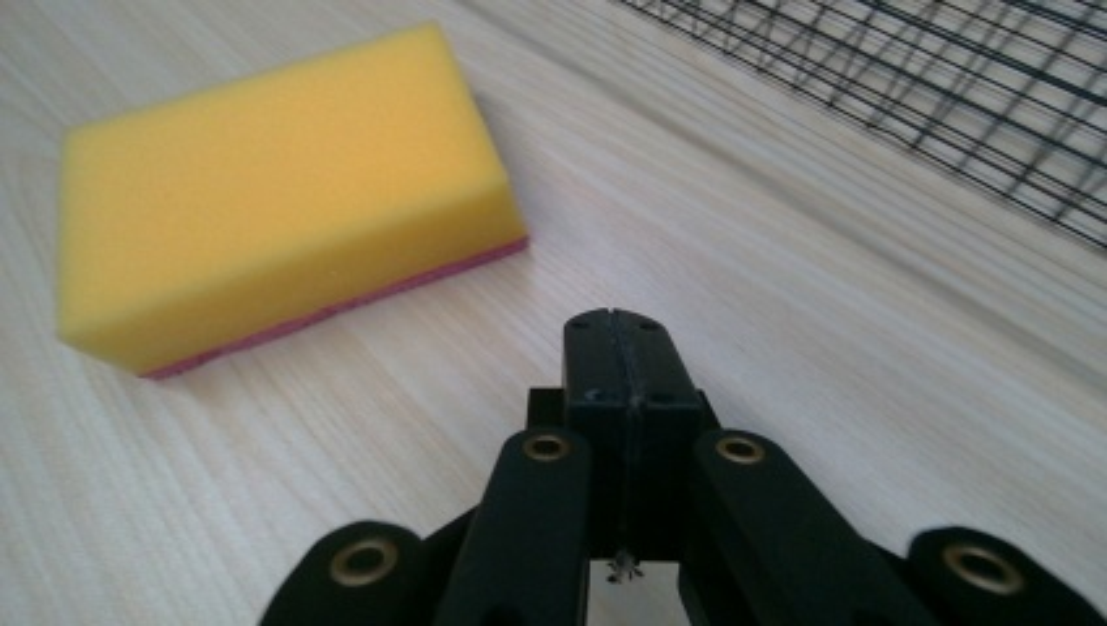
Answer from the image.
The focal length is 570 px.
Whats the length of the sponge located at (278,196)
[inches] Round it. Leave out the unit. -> 4
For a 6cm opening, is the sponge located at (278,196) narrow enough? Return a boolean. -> False
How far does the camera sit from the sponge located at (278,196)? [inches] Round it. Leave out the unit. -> 5
